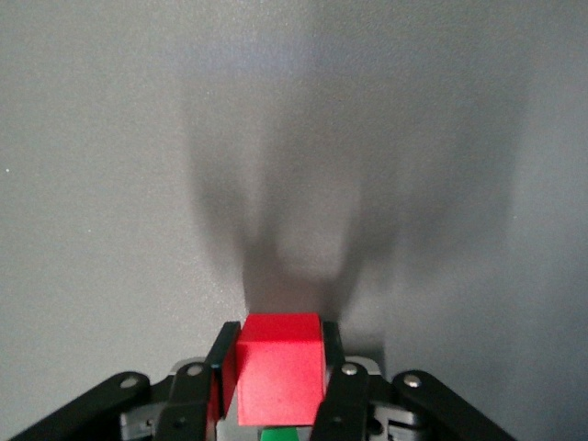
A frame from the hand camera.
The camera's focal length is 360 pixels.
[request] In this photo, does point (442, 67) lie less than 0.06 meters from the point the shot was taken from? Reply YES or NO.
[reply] NO
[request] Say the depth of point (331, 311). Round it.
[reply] It's 0.17 meters away.
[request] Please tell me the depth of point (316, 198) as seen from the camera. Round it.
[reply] It's about 0.15 meters away.
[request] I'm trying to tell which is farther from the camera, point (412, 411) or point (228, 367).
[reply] Point (228, 367), by depth.
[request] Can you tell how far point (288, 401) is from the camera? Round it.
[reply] Roughly 0.14 meters from the viewpoint.
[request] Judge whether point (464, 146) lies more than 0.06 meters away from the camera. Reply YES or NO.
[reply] YES
